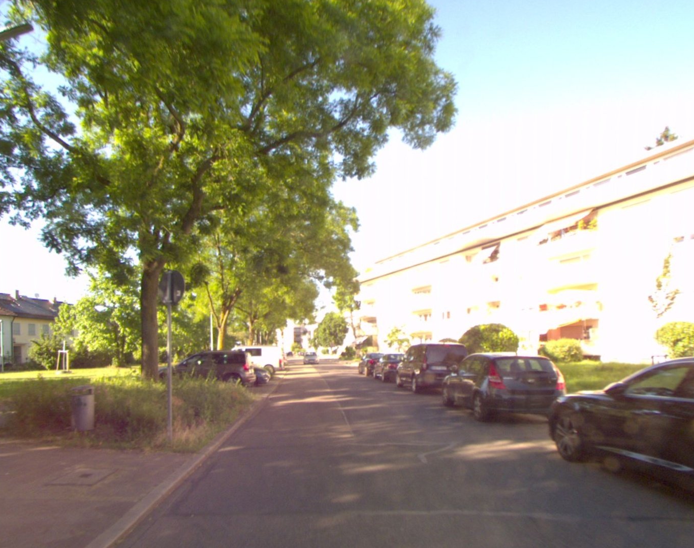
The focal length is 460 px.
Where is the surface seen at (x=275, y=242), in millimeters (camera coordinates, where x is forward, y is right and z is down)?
(16230, -2522, -1004)

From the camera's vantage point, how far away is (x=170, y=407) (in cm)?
838

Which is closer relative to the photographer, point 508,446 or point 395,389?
point 508,446

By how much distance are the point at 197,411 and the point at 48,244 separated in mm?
4978

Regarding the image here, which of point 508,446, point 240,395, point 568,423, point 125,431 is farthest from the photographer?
point 240,395

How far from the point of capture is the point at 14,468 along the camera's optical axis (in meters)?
5.93

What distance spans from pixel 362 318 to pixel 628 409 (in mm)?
64055

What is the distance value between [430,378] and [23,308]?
58332 mm

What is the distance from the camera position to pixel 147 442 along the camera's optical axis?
7112 millimetres

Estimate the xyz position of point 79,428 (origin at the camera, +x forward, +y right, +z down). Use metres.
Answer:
(7.00, -4.38, 2.50)

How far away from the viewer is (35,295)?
2495 inches

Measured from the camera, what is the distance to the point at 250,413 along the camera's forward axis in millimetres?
11493

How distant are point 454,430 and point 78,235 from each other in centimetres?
918

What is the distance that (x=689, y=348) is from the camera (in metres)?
27.5

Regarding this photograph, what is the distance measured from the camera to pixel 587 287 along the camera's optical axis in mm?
36084

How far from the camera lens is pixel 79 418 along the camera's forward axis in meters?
6.99

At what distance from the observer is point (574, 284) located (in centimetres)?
3630

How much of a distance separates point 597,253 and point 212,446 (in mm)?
36734

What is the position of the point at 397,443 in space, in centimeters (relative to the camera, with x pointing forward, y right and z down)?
(817, 90, 311)

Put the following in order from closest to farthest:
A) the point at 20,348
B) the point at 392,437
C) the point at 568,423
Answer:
the point at 568,423, the point at 392,437, the point at 20,348

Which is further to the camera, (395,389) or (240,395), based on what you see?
(395,389)

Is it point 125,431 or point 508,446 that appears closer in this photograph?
point 125,431

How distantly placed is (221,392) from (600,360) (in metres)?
32.5
